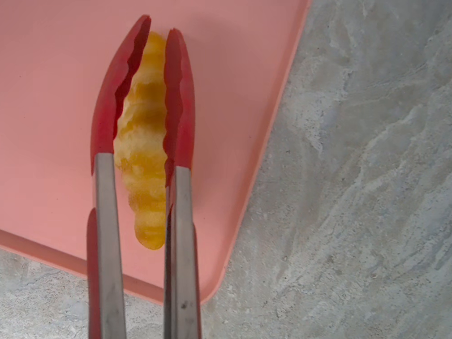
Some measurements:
Looking at this photo, what's the depth of the pink tray @ 10,45?
The range from the camera to the pink tray @ 10,45 is 20.6 cm.
Looking at this photo, what's the depth of the surface at 176,195?
The range from the camera to the surface at 176,195 is 9.2 cm.
Looking at this photo, what's the depth of the surface at 217,210?
The range from the camera to the surface at 217,210 is 25.3 cm.
Looking at this photo, what's the depth of the surface at 304,6?
The range from the camera to the surface at 304,6 is 29.4 cm.
Looking at this photo, what's the depth of the surface at 382,265?
The range from the camera to the surface at 382,265 is 30.7 cm.
Looking at this photo, what's the depth of the surface at 11,167?
The range from the camera to the surface at 11,167 is 19.9 cm.
farther from camera: the surface at 213,123 or the surface at 419,79?
Comparing how far the surface at 213,123 and the surface at 419,79 are from the camera, the farther is the surface at 419,79.
